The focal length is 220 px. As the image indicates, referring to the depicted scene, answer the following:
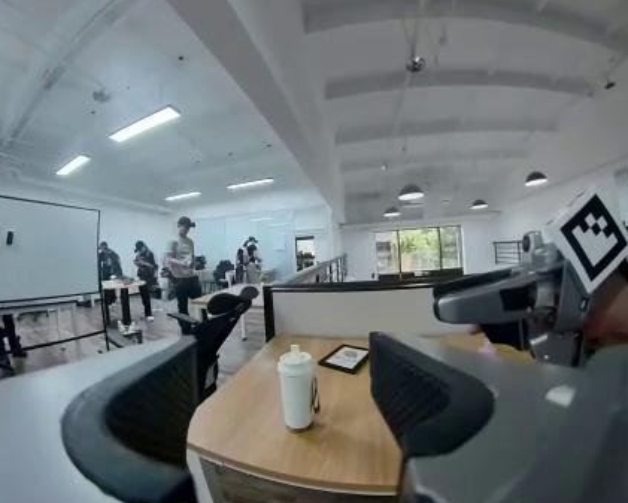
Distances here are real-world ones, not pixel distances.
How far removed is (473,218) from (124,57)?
28.097 ft

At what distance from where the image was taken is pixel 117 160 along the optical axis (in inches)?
159.03

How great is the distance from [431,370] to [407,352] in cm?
1.3

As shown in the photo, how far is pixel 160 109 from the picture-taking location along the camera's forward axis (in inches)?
74.67

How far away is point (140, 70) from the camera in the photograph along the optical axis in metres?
1.935

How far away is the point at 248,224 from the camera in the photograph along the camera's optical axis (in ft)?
20.553

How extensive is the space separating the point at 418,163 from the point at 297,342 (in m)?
6.209

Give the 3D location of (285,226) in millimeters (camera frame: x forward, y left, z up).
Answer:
(6199, 791, 709)

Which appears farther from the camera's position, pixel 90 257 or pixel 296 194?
pixel 296 194

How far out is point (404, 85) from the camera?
2.855 m

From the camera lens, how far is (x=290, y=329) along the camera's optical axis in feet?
3.990

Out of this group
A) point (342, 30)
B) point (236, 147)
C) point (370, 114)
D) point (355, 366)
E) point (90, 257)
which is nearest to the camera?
point (355, 366)

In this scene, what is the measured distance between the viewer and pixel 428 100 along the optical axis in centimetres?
335.5

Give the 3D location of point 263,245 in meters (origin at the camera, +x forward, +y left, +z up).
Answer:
(6.207, 1.427, 0.160)

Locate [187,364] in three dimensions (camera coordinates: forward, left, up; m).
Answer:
(0.073, 0.047, -0.044)

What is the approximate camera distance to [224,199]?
6.344 metres

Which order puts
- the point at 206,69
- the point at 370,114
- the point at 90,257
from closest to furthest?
the point at 90,257 → the point at 206,69 → the point at 370,114

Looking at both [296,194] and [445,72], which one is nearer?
[445,72]

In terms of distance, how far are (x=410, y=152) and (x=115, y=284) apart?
6989 millimetres

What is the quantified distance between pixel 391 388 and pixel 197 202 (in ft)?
25.017

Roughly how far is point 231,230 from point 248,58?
19.097 feet

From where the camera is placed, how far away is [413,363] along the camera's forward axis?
0.221 ft

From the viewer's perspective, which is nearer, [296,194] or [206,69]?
[206,69]
